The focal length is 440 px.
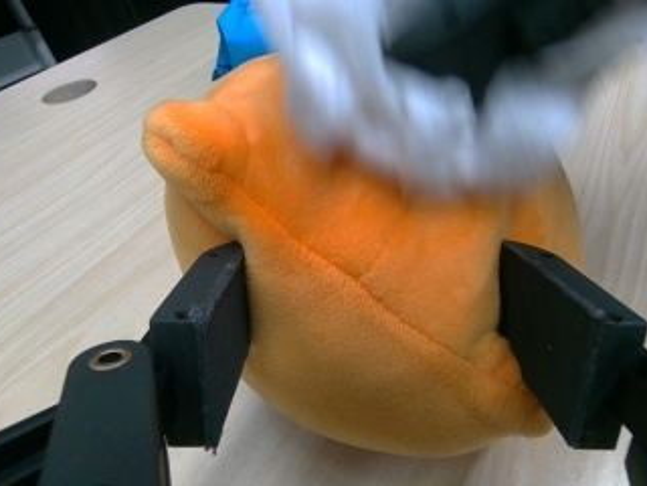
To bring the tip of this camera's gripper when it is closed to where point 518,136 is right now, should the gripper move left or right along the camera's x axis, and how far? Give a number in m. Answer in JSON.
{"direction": "right", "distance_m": 0.021}

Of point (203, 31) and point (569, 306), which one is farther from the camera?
point (203, 31)

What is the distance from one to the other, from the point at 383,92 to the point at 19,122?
1.370 ft

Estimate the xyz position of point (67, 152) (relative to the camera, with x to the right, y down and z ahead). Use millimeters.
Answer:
(-188, -66, 326)

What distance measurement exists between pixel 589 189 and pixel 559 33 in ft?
0.572

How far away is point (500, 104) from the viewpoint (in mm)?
71

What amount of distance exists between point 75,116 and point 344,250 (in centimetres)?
37.4

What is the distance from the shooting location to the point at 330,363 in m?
0.085

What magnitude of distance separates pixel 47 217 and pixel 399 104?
268 mm

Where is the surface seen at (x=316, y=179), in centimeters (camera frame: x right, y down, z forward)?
(-0.1, -1.2, 8.5)

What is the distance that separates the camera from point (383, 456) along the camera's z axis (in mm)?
143

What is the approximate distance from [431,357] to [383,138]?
42mm

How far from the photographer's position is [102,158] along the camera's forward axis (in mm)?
312

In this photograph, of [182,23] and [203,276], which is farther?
[182,23]

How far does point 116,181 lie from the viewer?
288 mm

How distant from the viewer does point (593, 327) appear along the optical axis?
0.067m

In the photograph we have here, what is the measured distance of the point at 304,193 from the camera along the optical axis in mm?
85

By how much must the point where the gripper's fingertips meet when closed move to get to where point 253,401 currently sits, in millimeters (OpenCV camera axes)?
(-39, 51, 50)

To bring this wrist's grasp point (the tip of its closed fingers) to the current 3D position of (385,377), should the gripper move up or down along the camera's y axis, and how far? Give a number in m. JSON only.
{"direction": "down", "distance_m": 0.018}

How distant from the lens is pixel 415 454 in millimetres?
90

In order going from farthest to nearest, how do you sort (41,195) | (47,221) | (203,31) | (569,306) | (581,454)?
(203,31) > (41,195) > (47,221) > (581,454) > (569,306)

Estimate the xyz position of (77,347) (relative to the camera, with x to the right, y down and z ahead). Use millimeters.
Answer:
(-107, 46, 193)

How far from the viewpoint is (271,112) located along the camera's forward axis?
0.087 m

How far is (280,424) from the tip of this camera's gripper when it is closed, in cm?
7.7

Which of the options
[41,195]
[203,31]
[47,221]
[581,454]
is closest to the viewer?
[581,454]

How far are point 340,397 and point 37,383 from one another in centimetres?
15.7

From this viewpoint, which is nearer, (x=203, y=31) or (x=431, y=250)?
(x=431, y=250)
